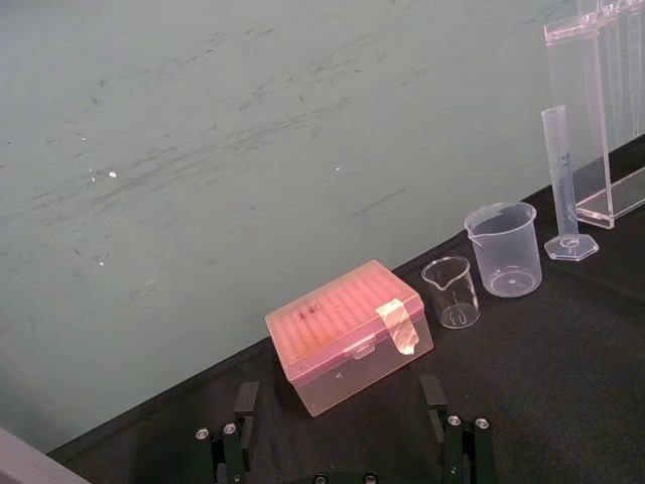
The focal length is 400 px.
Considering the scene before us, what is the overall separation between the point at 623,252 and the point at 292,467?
1.001ft

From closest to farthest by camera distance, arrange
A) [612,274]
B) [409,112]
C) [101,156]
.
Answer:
[612,274], [101,156], [409,112]

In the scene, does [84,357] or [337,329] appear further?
[84,357]

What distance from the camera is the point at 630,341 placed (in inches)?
9.78

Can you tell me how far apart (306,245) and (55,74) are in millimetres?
428

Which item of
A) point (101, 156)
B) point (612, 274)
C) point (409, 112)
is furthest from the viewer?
point (409, 112)

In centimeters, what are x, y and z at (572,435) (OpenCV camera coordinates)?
(13.4, 10.5, 21.5)

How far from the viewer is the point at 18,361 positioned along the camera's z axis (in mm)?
618

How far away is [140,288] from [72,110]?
0.275 m

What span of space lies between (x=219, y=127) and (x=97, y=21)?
0.197 metres

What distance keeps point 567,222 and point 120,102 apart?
560 millimetres

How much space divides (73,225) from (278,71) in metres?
0.376

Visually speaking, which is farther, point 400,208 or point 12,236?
point 400,208

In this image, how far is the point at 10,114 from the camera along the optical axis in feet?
1.707

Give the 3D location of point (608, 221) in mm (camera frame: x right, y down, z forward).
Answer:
(248, -18, 348)

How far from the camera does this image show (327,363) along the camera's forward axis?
307 mm

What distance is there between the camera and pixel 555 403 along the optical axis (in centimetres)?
23.5

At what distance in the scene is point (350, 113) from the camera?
64.0cm

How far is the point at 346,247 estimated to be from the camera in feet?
2.332

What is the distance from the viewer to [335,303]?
1.186ft

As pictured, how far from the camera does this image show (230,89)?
58.1 cm

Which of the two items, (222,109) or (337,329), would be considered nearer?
(337,329)

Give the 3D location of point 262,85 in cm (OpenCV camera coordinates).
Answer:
(-9.4, -23.3, 59.1)
